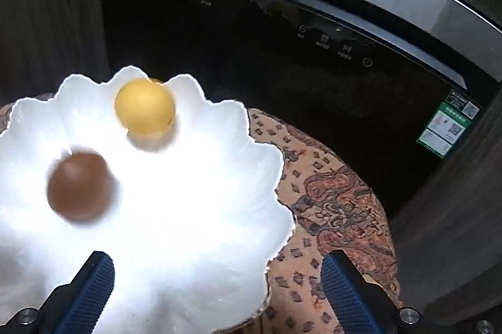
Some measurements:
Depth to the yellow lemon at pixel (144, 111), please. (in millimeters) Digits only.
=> 256
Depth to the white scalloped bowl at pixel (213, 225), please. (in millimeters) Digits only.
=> 260
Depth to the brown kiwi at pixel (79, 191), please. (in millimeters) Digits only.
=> 220
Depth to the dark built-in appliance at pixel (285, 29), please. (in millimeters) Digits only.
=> 325
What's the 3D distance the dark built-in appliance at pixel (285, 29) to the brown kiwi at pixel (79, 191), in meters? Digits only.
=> 0.28
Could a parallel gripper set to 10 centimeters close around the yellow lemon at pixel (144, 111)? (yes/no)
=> Yes
